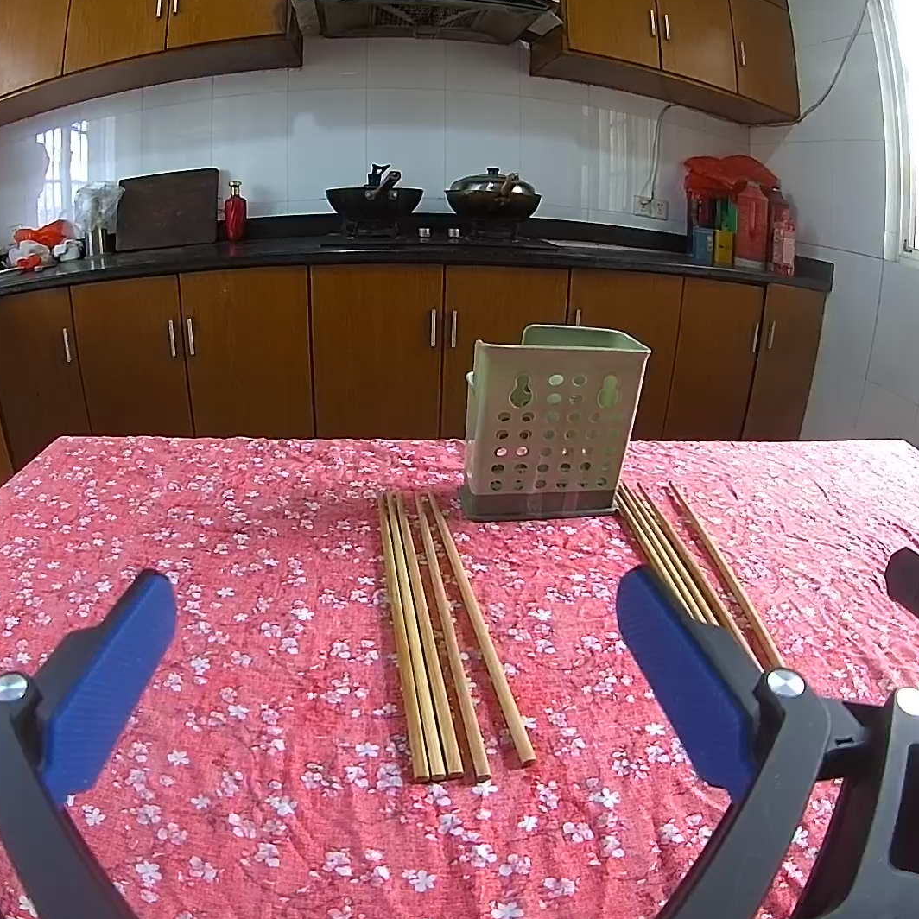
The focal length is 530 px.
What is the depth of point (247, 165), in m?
1.77
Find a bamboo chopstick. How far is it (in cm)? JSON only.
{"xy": [452, 551], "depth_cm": 36.6}
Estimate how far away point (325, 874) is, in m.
0.15
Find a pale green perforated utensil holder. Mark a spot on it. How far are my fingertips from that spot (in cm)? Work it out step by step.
Where the fingertips would meet: at (398, 566), depth ≈ 13.1 cm
Pale green perforated utensil holder: at (553, 403), depth ≈ 37.4 cm
Forward = object depth − fingertip depth = 37.4 − 13.1 = 24.3 cm
Right of the fingertips ≈ 11.1 cm
Down from the fingertips ≈ -5.2 cm
Straight-line distance = √(forward² + right² + down²) = √(24.3² + 11.1² + (-5.2)²) = 27.2 cm
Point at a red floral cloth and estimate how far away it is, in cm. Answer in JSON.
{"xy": [260, 816], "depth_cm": 17.8}
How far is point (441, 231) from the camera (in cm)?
169.1
